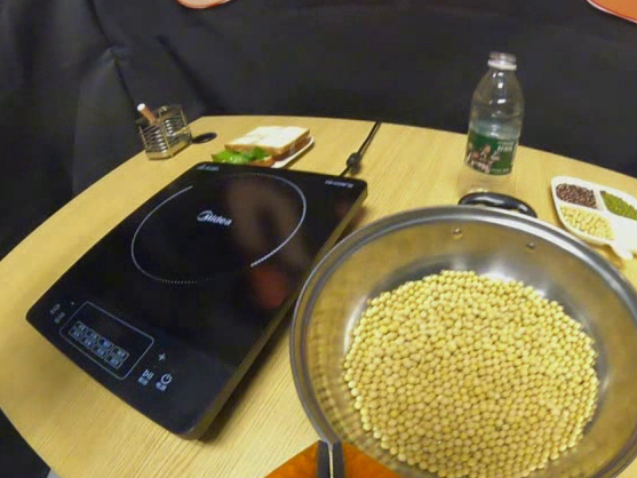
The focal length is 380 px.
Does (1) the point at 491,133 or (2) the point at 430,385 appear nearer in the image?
(2) the point at 430,385

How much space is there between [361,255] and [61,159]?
3.210 ft

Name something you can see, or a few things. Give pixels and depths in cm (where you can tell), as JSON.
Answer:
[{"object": "tabletop", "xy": [96, 443], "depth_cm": 19.2}, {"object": "plate", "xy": [293, 157], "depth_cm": 51.0}, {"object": "small wire holder", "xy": [161, 132]}, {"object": "steel pot", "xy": [479, 356], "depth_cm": 21.9}, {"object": "water bottle", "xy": [496, 116]}, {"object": "black induction cooktop", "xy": [199, 287], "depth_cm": 25.9}]

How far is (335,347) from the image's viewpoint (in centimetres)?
23.2

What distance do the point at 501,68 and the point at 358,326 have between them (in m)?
0.304

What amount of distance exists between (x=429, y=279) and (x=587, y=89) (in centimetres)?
53.8

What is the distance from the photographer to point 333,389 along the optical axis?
0.203m

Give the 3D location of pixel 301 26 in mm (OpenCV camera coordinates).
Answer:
(-36, -483, 613)

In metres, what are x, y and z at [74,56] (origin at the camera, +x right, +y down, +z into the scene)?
(-0.649, -0.595, 0.704)

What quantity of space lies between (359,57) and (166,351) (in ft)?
2.164

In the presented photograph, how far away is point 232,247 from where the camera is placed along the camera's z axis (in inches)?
11.58

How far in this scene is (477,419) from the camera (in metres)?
0.180

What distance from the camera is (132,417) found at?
212 millimetres

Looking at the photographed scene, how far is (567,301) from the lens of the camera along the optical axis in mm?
230

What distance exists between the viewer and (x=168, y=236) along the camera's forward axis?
31.6cm

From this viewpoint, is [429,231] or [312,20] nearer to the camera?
[429,231]

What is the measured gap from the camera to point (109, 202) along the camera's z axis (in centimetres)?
47.0

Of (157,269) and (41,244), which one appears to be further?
(41,244)
